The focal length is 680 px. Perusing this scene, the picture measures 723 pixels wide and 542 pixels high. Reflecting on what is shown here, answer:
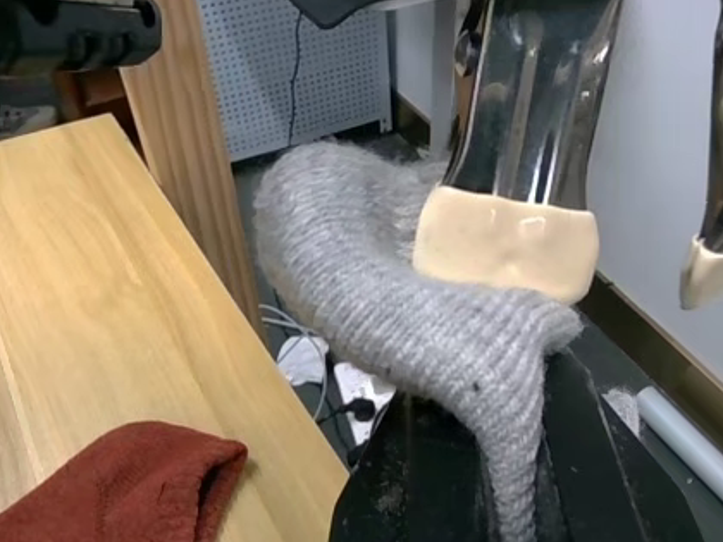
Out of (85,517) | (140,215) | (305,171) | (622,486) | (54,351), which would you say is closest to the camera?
(622,486)

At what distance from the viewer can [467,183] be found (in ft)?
0.259

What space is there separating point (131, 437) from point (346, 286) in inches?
8.49

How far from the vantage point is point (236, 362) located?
0.296 m

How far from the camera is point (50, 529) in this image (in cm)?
23.7

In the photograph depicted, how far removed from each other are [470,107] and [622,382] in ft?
3.520

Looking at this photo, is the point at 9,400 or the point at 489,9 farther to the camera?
the point at 9,400

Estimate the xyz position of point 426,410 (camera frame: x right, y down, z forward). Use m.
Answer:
(0.007, 0.015, 0.070)

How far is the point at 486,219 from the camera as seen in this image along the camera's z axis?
0.254ft

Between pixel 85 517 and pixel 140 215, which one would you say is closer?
pixel 85 517

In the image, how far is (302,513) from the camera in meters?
0.243

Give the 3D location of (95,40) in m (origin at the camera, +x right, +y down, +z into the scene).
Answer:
(-0.033, -0.029, 0.085)

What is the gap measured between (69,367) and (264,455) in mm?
101

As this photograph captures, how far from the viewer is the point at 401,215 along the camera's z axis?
0.084 metres

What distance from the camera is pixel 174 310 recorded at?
32.2 centimetres

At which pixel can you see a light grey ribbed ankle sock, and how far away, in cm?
(424, 310), 7.1 cm

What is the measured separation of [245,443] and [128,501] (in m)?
0.046

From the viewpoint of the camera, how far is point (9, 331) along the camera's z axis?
1.043 ft
